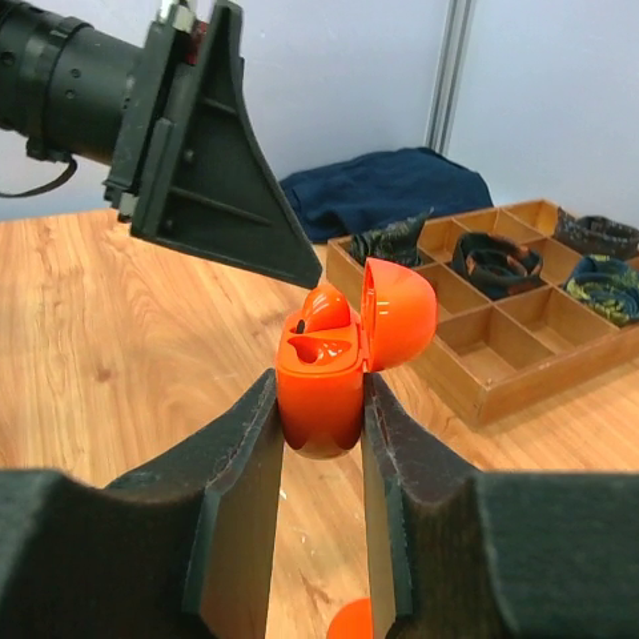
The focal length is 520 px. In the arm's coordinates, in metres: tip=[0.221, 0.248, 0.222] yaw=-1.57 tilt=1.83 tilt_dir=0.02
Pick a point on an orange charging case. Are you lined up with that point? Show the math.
Orange charging case: at (342, 345)
Going straight down, the gripper lands at: (323, 384)
Gap right in the image ≈ 0.003 m
Gap up in the image ≈ -0.012 m (measured parallel to the ground, though from here the point appears above the landing spot)
Image right, in the arm's axes = (cos(yaw), sin(yaw)) = (cos(-1.57), sin(-1.57)) = (0.001, -1.000)
Image up, in the arm's axes = (-sin(yaw), cos(yaw)) = (1.000, 0.001)
Move = gap right × image right + gap up × image up = 0.003 × (0.001, -1.000) + (-0.012) × (1.000, 0.001) = (-0.012, -0.003) m
Target = tip + move = (0.221, 0.248) + (-0.012, -0.003) = (0.209, 0.245) m
Length of the move = √((-0.012)² + (-0.003)²) = 0.012 m
Lined up (within 0.02 m)? 0.012 < 0.02, so yes
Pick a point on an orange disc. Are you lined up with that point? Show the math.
Orange disc: at (354, 619)
Going straight down, the gripper lands at: (323, 384)
Gap right in the image ≈ 0.031 m
Gap up in the image ≈ 0.025 m (measured parallel to the ground, though from here the point appears below the landing spot)
Image right, in the arm's axes = (cos(yaw), sin(yaw)) = (cos(-1.57), sin(-1.57)) = (0.001, -1.000)
Image up, in the arm's axes = (-sin(yaw), cos(yaw)) = (1.000, 0.001)
Move = gap right × image right + gap up × image up = 0.031 × (0.001, -1.000) + 0.025 × (1.000, 0.001) = (0.025, -0.031) m
Target = tip + move = (0.221, 0.248) + (0.025, -0.031) = (0.246, 0.217) m
Length of the move = √(0.025² + (-0.031)²) = 0.040 m
Lined up (within 0.02 m)? 0.040 ≥ 0.02, so no
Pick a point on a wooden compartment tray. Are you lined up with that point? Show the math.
Wooden compartment tray: at (499, 356)
Going straight down, the gripper lands at: (323, 384)
Gap right in the image ≈ 0.179 m
Gap up in the image ≈ 0.279 m
Image right, in the arm's axes = (cos(yaw), sin(yaw)) = (cos(-1.57), sin(-1.57)) = (0.001, -1.000)
Image up, in the arm's axes = (-sin(yaw), cos(yaw)) = (1.000, 0.001)
Move = gap right × image right + gap up × image up = 0.179 × (0.001, -1.000) + 0.279 × (1.000, 0.001) = (0.279, -0.179) m
Target = tip + move = (0.221, 0.248) + (0.279, -0.179) = (0.500, 0.069) m
Length of the move = √(0.279² + (-0.179)²) = 0.331 m
Lined up (within 0.02 m)? 0.331 ≥ 0.02, so no
